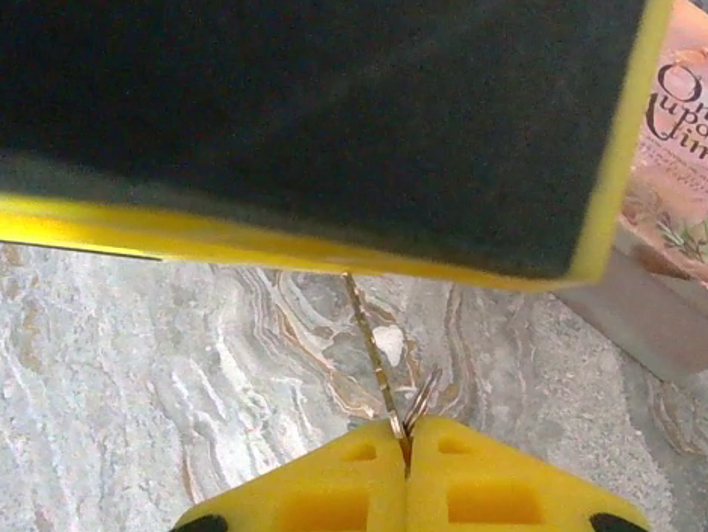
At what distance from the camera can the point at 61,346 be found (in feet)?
0.944

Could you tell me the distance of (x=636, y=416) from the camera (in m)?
0.317

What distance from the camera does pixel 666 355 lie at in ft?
1.017

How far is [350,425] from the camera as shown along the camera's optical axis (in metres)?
0.292

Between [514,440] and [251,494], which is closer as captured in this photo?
[251,494]

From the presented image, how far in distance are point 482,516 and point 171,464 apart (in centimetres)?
23.3

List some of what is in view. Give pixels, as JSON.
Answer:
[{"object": "thin key", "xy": [376, 371]}]

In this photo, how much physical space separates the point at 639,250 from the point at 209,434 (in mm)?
217

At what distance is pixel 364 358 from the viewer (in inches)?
12.07

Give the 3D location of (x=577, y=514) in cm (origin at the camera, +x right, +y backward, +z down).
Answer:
(2.4, -6.2, 2.6)

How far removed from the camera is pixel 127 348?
291mm

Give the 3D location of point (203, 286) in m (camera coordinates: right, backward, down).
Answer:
(-0.076, -0.309, 0.010)

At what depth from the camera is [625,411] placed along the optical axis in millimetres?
317

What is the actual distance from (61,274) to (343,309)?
140 millimetres

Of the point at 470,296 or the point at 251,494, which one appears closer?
the point at 251,494

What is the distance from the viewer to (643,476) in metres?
0.304

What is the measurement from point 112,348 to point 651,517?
0.919ft

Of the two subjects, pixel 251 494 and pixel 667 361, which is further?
pixel 667 361
